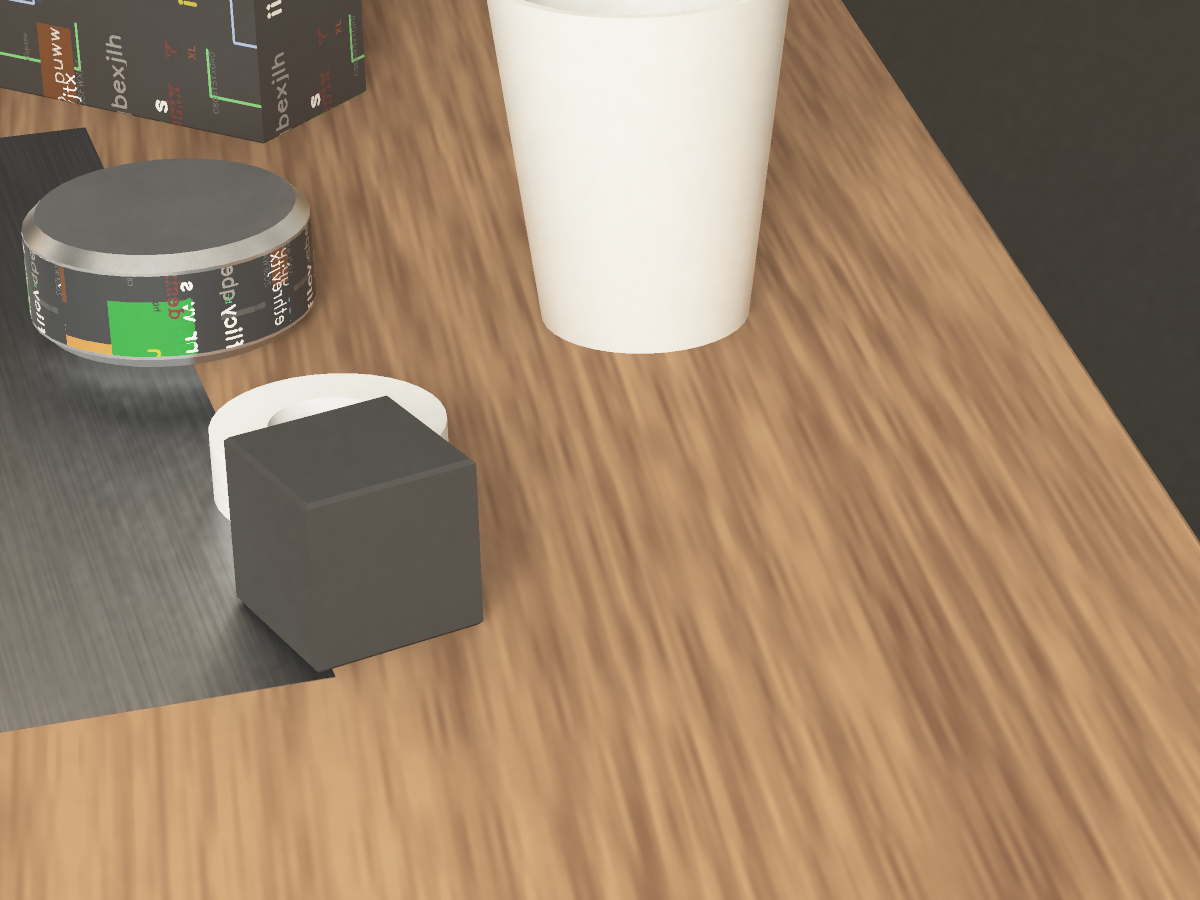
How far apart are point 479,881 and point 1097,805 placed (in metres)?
0.14

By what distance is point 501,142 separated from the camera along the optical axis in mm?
1137

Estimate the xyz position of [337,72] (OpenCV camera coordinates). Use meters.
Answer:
(-0.091, -0.130, 1.168)

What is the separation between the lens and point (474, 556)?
82.4cm

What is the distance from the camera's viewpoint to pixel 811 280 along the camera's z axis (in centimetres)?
102.3

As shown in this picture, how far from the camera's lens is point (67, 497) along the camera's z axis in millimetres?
903

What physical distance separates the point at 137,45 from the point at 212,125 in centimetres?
3.8

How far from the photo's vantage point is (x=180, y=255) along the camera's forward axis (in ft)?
3.16

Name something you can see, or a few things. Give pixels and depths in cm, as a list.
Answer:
- cube (354, 532): 80.3 cm

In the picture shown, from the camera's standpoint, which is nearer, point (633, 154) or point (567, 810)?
point (567, 810)

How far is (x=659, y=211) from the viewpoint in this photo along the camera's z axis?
3.126 ft

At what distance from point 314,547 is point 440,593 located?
3.9cm

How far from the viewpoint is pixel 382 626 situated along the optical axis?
0.82 m

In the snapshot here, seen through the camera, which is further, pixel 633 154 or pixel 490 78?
pixel 490 78

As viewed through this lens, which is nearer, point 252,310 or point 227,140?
point 252,310

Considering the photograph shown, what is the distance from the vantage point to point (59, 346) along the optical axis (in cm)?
99.3

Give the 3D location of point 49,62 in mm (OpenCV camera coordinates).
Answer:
(-192, -135, 1180)

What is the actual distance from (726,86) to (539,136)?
56 millimetres
